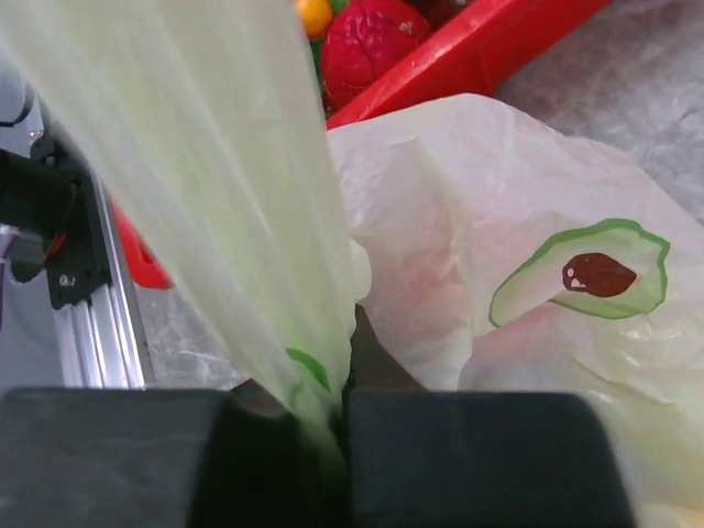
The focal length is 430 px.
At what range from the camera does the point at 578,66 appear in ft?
0.770

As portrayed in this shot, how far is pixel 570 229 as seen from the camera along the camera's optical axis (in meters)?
0.131

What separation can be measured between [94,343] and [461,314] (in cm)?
35.0

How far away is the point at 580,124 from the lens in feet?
0.750

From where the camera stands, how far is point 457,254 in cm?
13.6

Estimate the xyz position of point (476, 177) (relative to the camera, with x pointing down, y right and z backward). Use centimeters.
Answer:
(-2.6, 3.6, -13.4)

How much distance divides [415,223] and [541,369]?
98 millimetres

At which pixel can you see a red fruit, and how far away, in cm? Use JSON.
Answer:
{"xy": [367, 45], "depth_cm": 20.9}

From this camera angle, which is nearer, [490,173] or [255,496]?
[255,496]

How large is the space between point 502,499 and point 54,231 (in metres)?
0.471

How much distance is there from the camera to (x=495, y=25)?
7.09 inches

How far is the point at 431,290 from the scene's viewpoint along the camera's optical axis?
5.52 inches

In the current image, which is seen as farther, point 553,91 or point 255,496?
point 553,91

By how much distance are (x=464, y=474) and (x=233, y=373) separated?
0.291 m

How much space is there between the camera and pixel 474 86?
0.726 feet

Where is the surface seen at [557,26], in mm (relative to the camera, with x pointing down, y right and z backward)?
(-121, 101, -220)

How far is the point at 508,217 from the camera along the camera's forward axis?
0.432 ft

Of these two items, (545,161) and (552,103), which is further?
(552,103)
